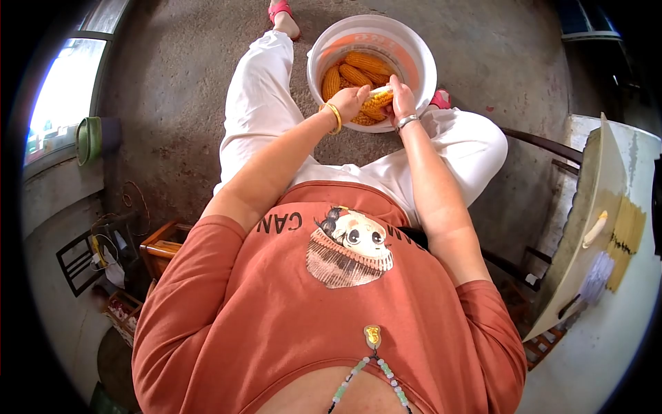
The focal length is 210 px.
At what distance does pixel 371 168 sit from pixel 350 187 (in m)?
0.150

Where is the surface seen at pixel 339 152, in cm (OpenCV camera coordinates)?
(-2.2, -22.3, 80.5)

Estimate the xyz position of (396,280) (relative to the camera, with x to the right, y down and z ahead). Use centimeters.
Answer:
(4.9, 6.8, 19.3)

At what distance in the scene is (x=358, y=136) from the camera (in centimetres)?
78.5

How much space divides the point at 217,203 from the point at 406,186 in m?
0.340

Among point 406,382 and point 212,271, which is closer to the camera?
point 406,382

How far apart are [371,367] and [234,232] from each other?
209 millimetres

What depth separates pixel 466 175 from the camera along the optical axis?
36.3cm

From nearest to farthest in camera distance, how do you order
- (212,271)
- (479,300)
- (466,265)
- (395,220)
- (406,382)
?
(406,382) → (212,271) → (479,300) → (466,265) → (395,220)

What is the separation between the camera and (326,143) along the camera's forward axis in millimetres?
788

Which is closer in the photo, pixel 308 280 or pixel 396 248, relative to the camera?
pixel 308 280

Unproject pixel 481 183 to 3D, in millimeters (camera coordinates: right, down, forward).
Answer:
(279, -55, 370)

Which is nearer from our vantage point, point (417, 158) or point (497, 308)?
point (497, 308)

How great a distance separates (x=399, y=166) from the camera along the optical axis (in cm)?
43.5

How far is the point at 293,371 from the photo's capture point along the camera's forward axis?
0.116 metres

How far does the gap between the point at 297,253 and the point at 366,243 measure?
76 millimetres

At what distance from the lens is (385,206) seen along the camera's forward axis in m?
0.339

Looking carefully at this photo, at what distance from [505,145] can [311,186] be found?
1.353 feet

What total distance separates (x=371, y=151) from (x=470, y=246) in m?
0.606

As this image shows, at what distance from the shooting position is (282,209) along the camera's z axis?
0.266m

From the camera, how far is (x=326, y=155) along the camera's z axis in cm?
80.9

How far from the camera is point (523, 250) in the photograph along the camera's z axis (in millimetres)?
1132

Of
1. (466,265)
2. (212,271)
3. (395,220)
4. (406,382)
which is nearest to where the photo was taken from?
(406,382)
